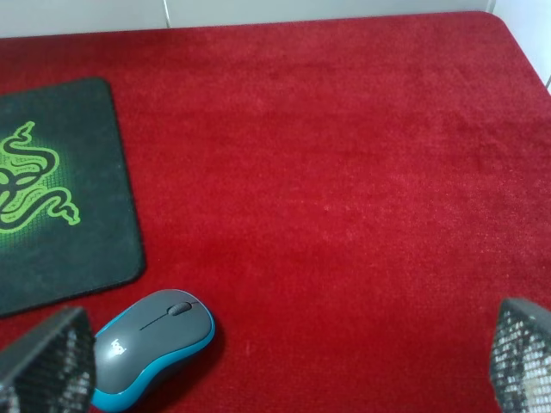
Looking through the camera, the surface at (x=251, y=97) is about 55.8 cm away.
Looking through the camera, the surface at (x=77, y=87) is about 57.2 cm away.
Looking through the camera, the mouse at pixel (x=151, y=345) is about 34.6 cm away.
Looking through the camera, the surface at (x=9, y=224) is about 45.1 cm away.
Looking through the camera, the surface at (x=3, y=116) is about 54.2 cm away.
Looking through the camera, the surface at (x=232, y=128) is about 52.9 cm away.
